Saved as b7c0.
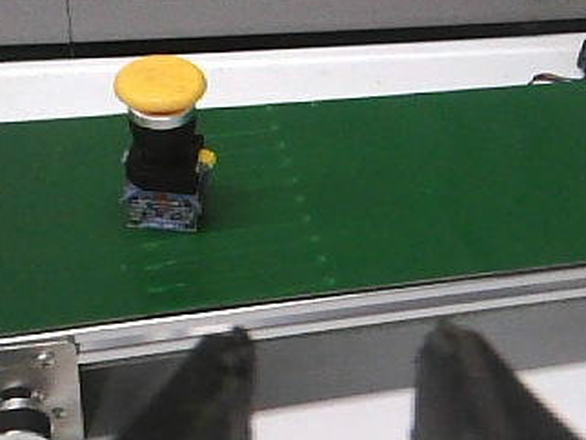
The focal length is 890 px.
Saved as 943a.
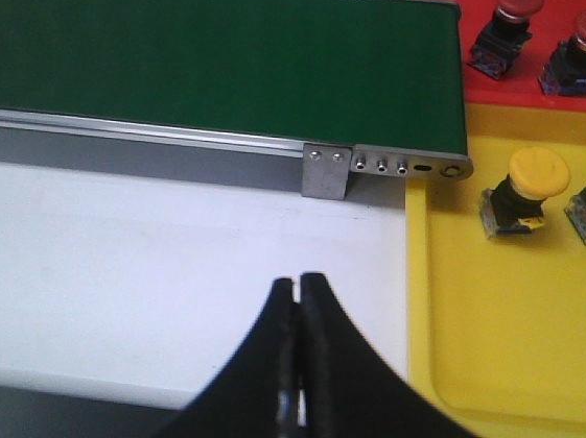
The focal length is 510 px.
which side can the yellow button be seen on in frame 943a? right
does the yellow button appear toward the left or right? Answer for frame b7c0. left
